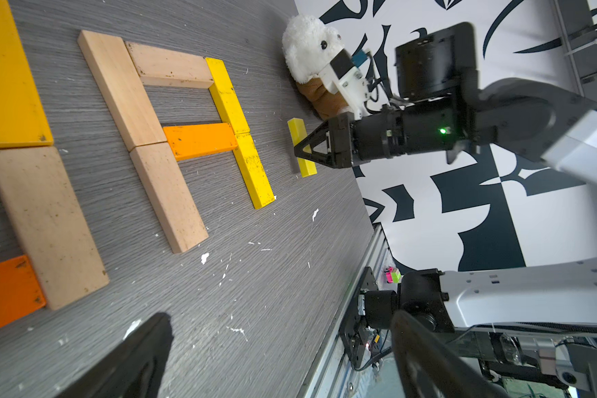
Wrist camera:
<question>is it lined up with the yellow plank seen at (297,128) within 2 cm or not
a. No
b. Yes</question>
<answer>a.</answer>
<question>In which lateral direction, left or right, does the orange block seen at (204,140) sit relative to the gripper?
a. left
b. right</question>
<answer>a.</answer>
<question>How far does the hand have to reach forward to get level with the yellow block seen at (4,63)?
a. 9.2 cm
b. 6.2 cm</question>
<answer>a.</answer>
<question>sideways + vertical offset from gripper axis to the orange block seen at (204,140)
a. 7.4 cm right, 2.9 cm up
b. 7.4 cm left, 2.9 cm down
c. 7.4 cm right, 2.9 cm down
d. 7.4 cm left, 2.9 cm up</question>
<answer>d.</answer>
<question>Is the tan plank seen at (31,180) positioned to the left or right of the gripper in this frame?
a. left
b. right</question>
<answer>a.</answer>
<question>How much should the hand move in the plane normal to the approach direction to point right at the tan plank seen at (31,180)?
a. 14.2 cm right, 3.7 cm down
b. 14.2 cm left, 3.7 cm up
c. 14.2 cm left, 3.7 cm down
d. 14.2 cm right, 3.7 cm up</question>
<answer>b.</answer>
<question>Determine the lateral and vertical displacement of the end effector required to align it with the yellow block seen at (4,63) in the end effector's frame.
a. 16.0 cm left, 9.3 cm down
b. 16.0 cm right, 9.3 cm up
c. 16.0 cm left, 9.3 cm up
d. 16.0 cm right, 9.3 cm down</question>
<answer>c.</answer>
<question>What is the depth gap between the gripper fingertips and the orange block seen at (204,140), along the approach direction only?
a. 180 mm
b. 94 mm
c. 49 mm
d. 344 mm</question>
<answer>a.</answer>
